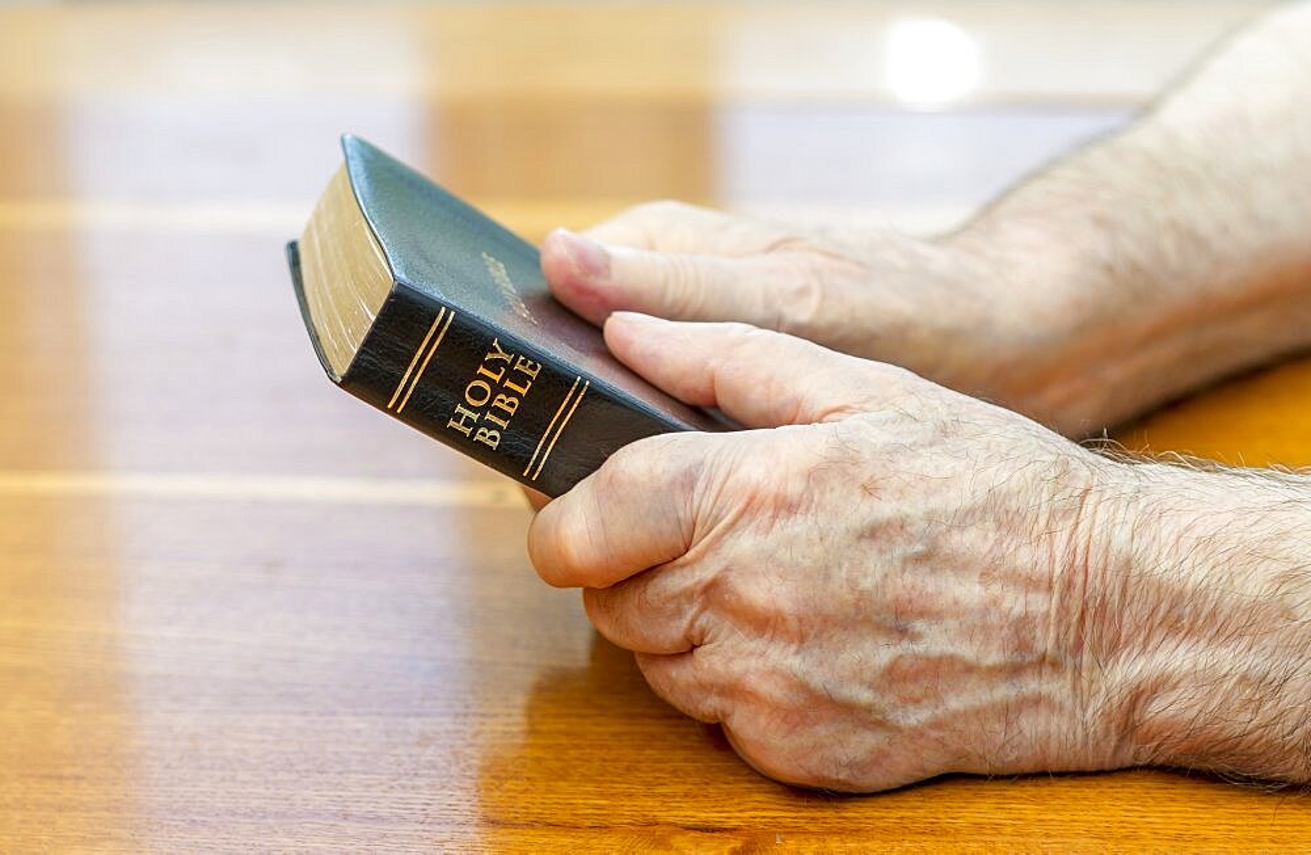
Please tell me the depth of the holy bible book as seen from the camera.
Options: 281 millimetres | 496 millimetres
496 millimetres

